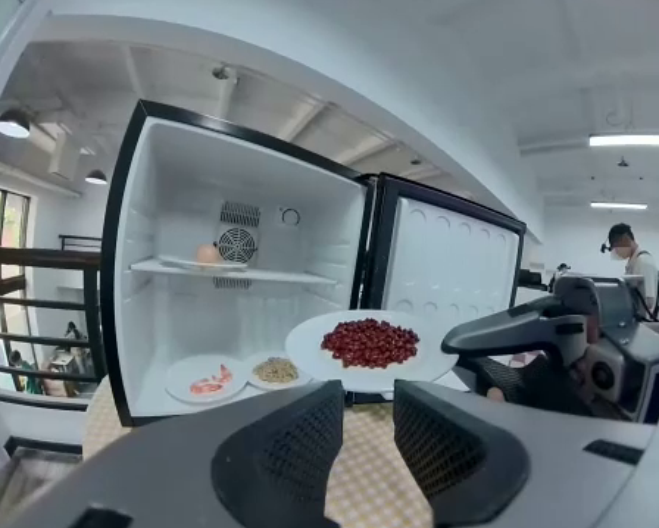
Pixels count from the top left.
Which object, the point at <346, 344> or the point at <409, 394>, has more distance to the camera?
(A) the point at <409, 394>
(B) the point at <346, 344>
(B) the point at <346, 344>
Of the point at <169, 171> and the point at <250, 306>, which sits deeper in the scene?
(A) the point at <169, 171>
(B) the point at <250, 306>
(B) the point at <250, 306>
I want to know how far the point at <287, 300> is from the camera.
(A) 0.593m
(B) 0.320m
(A) 0.593m
how far is it the point at <409, 394> to the point at <209, 391>
(A) 0.104m
(B) 0.199m
(C) 0.735m
(D) 0.383m
(D) 0.383m
depth of the point at <431, 228>
(A) 0.410m
(B) 0.817m
(A) 0.410m
what is distance between the point at <169, 171> and the point at <287, 300>
(A) 0.076m
(B) 0.230m
(C) 0.132m
(D) 0.400m
(D) 0.400m
